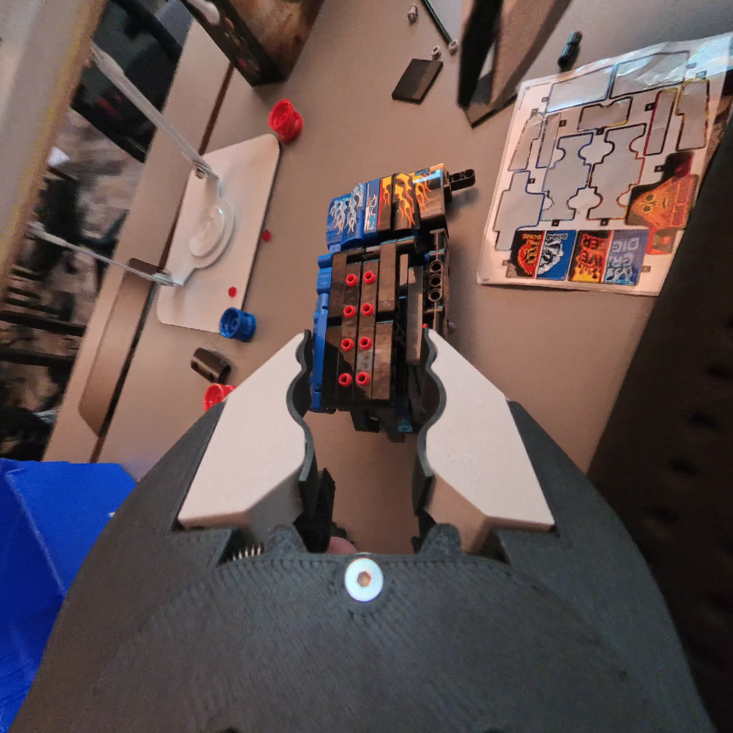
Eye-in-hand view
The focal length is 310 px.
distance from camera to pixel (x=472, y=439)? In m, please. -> 0.079 meters
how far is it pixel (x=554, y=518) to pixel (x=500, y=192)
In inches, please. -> 8.3 inches
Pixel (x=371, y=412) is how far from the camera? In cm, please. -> 15.1 centimeters
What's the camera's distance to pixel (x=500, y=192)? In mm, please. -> 206 millimeters
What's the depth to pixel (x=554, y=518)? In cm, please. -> 6.2 centimeters
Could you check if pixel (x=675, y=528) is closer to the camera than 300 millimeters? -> yes
